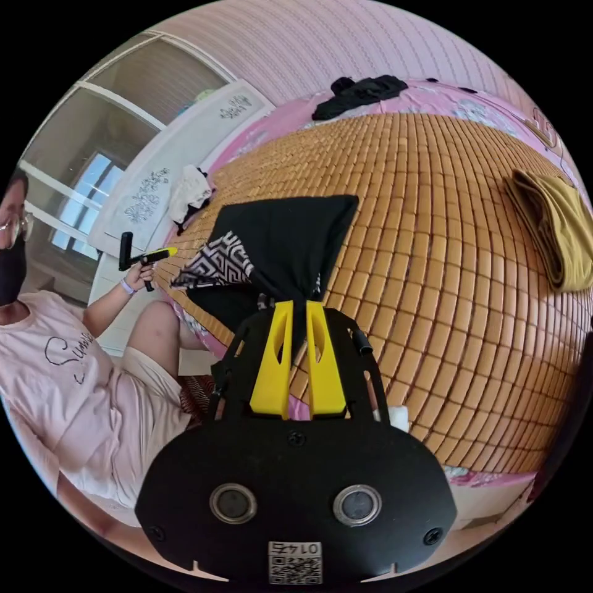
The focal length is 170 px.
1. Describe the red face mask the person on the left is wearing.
The person's face mask is actually black, not red.
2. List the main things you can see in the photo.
There is a gripper, a seated person in a face mask, a tiled mat on a bed, several pieces of folded or crumpled fabric, and a glass-paned door or window.
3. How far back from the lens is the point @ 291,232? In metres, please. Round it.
Estimated at 0.28 m.
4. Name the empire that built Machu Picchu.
Machu Picchu was built by the Inca Empire.
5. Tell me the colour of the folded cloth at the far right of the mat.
It is a mustard or olive brown.
